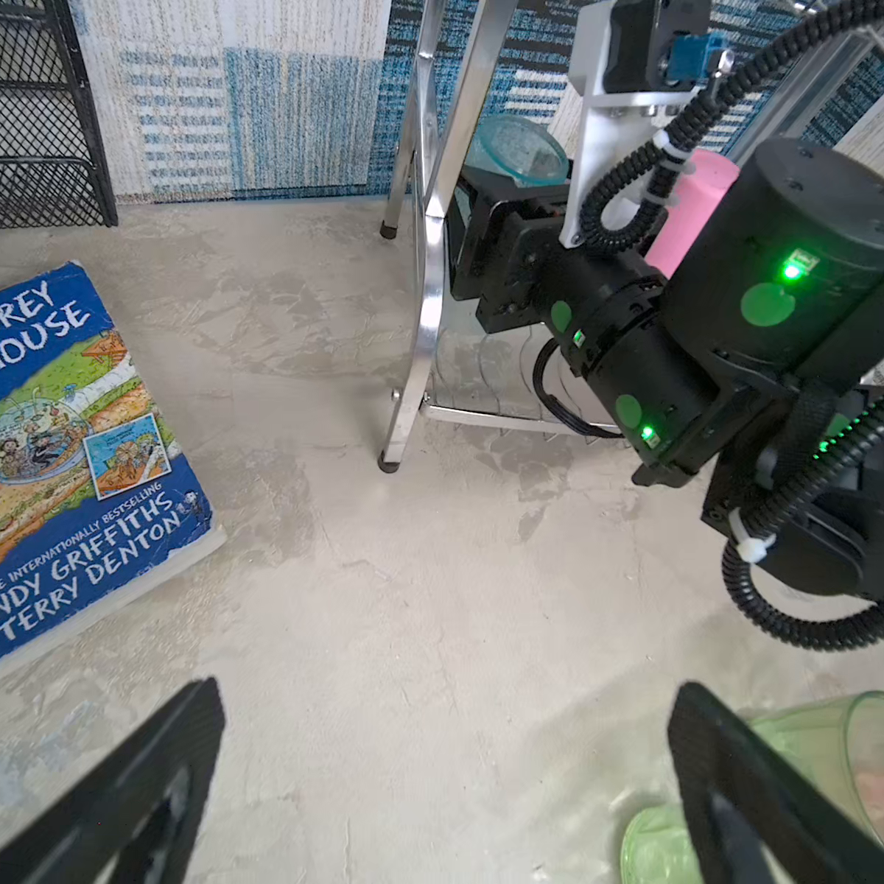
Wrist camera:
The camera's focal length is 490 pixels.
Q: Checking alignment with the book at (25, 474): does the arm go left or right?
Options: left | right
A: left
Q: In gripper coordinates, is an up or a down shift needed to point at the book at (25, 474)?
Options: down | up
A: down
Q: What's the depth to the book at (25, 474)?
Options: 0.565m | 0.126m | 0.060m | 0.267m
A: 0.267m
